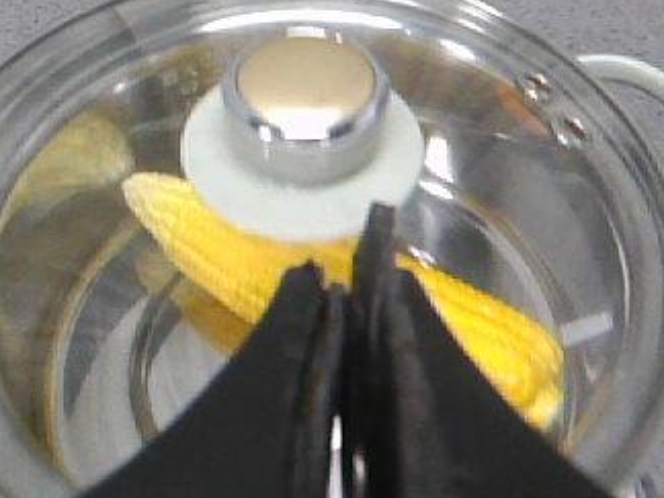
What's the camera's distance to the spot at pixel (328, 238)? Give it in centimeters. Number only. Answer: 28
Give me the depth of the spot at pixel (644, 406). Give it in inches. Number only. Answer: 11
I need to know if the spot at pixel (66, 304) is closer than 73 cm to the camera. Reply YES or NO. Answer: YES
